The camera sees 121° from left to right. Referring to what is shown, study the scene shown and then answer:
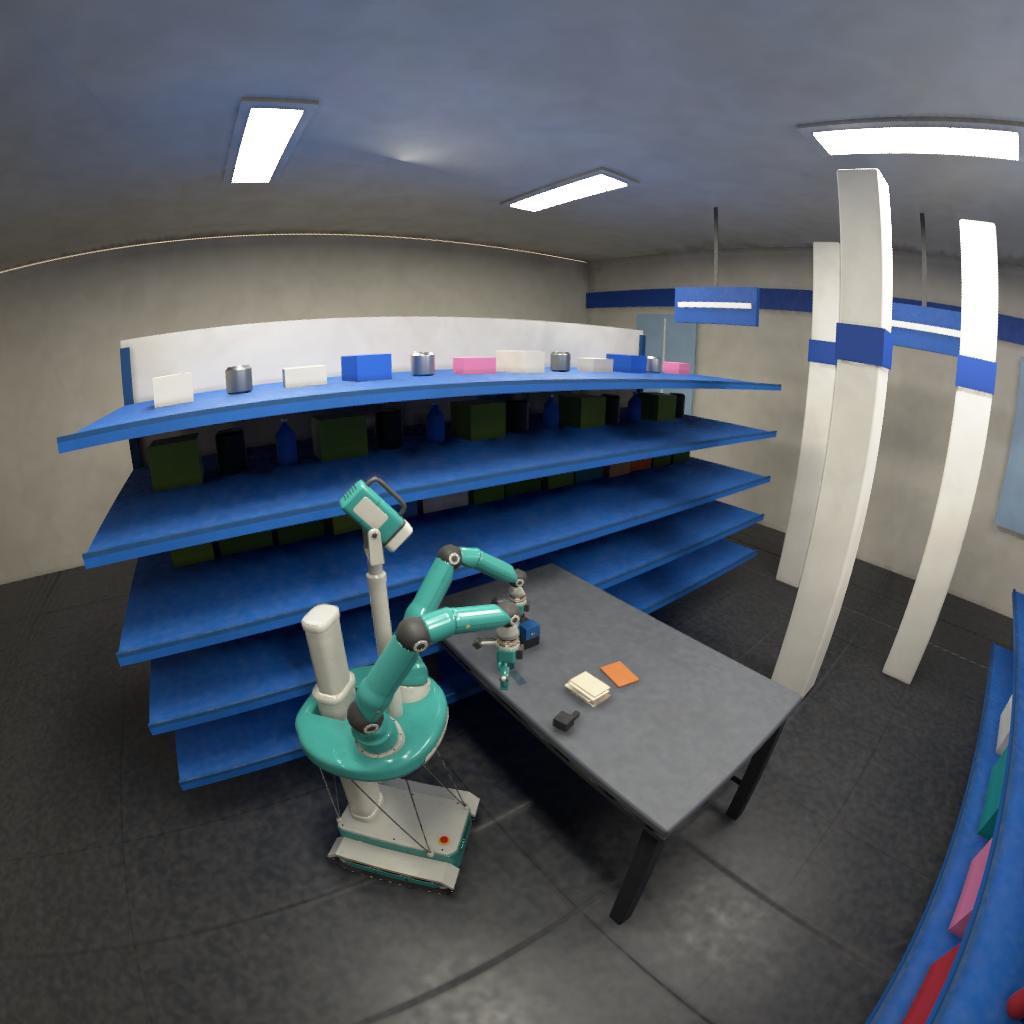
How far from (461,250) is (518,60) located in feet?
15.007

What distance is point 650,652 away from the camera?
6.430 ft

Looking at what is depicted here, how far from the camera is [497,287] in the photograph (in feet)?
21.049

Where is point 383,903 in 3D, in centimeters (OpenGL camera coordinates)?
(-52.5, -160.0, -148.6)

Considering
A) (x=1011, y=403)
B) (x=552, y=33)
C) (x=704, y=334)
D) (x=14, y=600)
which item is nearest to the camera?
(x=552, y=33)

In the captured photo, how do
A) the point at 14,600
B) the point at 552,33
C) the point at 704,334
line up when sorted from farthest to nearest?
the point at 704,334
the point at 14,600
the point at 552,33

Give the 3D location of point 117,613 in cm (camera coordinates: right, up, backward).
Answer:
(-358.0, -92.1, -332.7)

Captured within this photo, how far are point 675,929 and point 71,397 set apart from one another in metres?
6.570

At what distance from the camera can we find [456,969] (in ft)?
4.022

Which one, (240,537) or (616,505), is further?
(616,505)

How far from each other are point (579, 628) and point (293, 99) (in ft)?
10.355

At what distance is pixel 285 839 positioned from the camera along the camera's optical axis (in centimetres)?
171.9

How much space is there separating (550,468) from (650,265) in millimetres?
5528

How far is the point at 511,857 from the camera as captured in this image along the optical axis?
5.761ft

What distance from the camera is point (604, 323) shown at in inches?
285.34

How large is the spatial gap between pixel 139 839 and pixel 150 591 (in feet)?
4.164

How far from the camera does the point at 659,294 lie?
621.9 cm

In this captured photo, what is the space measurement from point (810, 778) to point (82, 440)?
352.9 centimetres

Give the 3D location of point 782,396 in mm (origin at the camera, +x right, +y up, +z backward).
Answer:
(3267, 1395, -5137)

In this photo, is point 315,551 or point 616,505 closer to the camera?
point 315,551

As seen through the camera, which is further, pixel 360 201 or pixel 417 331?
pixel 360 201

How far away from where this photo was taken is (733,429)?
145.67 inches

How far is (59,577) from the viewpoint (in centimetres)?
378.5
